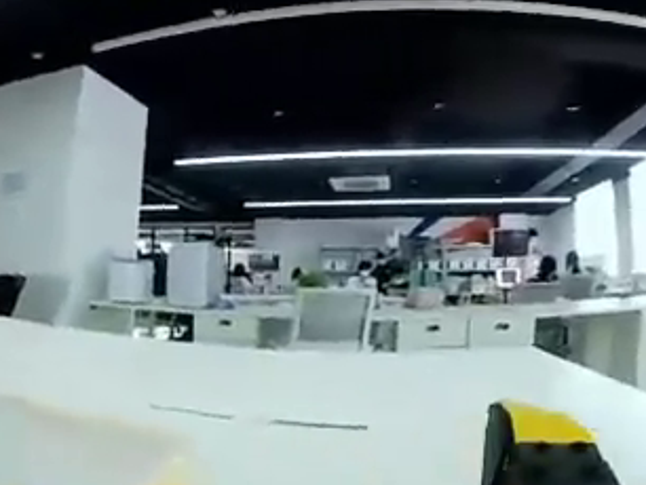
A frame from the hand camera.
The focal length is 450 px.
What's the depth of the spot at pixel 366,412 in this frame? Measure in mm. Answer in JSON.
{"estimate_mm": 607}
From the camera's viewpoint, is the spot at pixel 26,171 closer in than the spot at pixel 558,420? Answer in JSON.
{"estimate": false}
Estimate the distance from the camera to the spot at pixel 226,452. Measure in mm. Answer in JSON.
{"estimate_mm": 425}
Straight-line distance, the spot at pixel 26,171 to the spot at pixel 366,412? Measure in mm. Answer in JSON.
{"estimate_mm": 3358}
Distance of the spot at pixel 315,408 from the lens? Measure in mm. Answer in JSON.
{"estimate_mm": 621}
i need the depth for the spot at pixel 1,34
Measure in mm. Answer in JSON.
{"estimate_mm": 2391}
